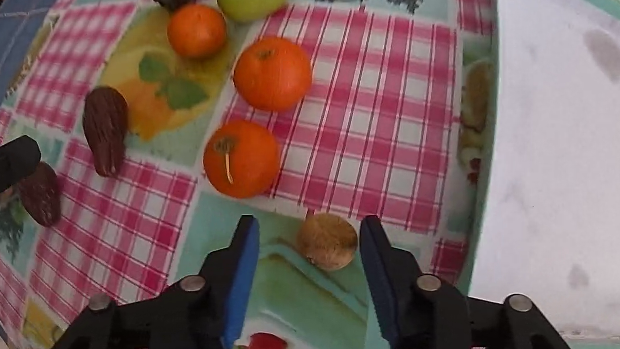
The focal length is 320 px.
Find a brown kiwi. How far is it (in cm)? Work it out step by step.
Pixel: (326, 241)
Edge pixels: (301, 224), (354, 257)
Size in pixels = sqrt((354 - 301)^2 + (257 - 224)^2) = 62 px
Actual size: about 2.6 cm
Depth = focal length * actual size / size in pixels = 320 * 2.6 / 62 = 13.4 cm
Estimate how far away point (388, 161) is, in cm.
15.0
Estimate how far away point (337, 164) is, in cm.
15.3
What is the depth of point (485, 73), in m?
0.159
